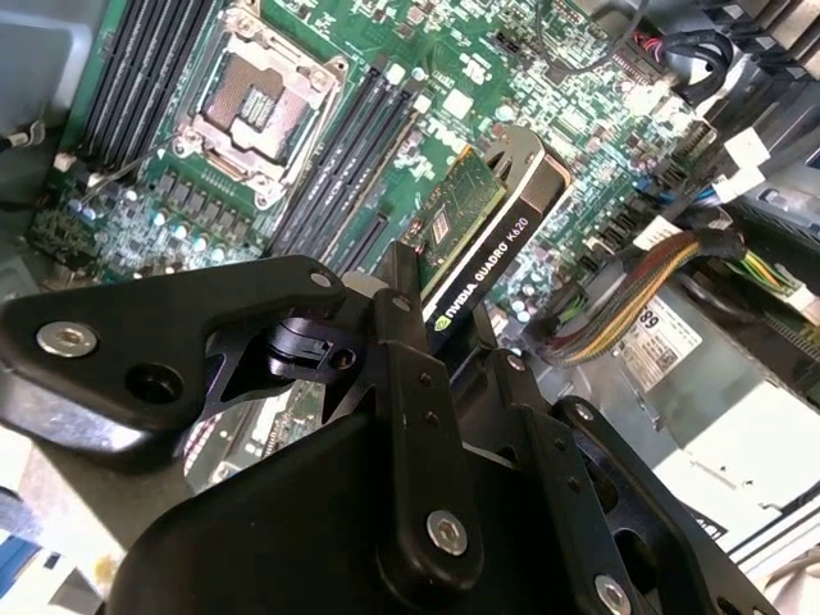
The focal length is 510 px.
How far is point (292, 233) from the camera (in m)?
0.324
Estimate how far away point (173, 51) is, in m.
0.280
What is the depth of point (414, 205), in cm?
31.6
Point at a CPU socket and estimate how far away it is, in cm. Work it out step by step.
Position in the image: (263, 101)
Edge pixels: (224, 172), (289, 40)
Span in pixels = √((289 - 224)² + (172 - 40)²) = 147 px
Real span ≈ 8.5 cm
Depth = focal length · real span / span in pixels = 510 · 8.5 / 147 = 29.5 cm
